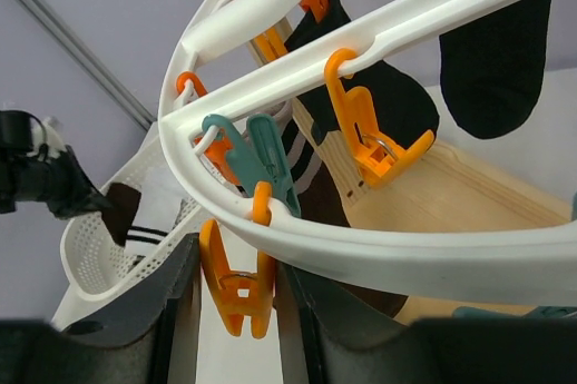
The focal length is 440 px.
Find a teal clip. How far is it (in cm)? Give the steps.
Position in the image: (257, 163)
Edges: (237, 177), (282, 146)
Apparent size = sqrt((282 - 237)^2 + (177 - 146)^2) = 55 px
Physical size: about 2.1 cm
Depth = focal length * physical size / apparent size = 440 * 2.1 / 55 = 16.8 cm
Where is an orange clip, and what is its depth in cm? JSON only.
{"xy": [381, 159], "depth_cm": 17.1}
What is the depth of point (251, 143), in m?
0.175
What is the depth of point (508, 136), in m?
0.588
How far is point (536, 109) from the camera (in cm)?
59.2
